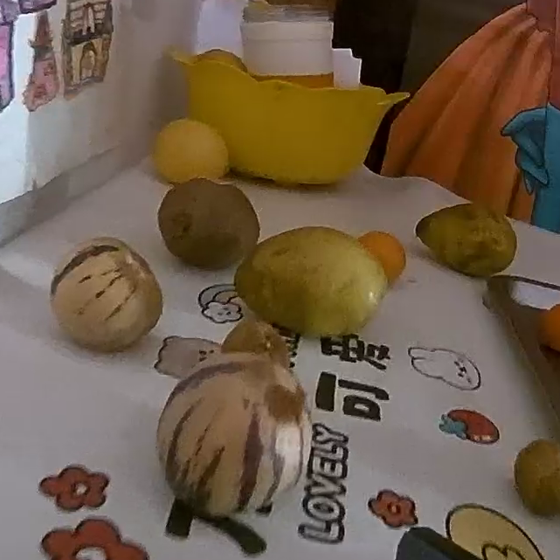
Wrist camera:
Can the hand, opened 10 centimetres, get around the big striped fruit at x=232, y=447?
Yep.

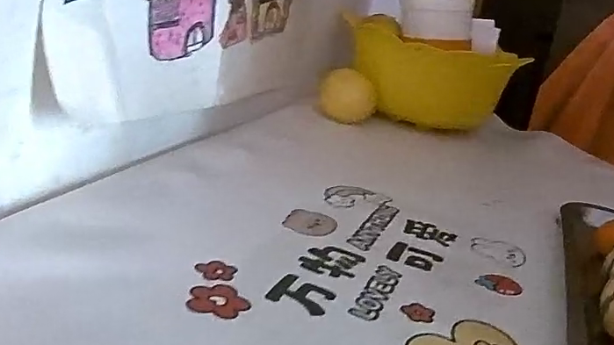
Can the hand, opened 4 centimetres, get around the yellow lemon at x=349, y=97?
Nope.

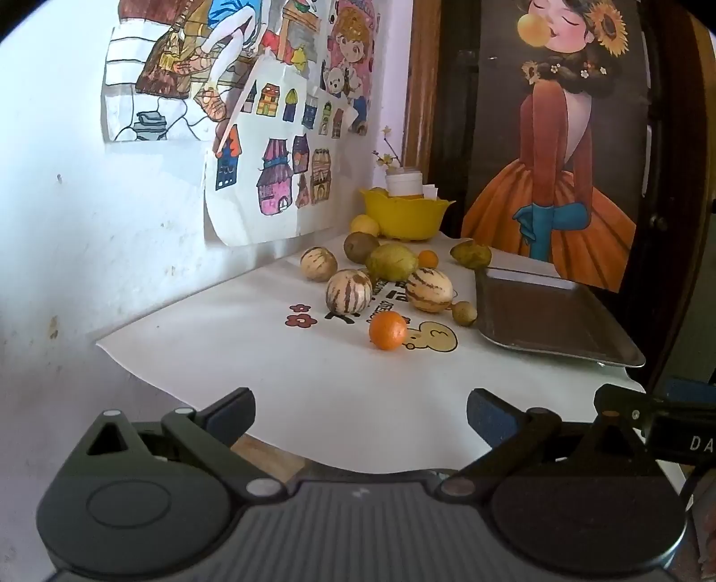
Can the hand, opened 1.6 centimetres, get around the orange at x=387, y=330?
Nope.

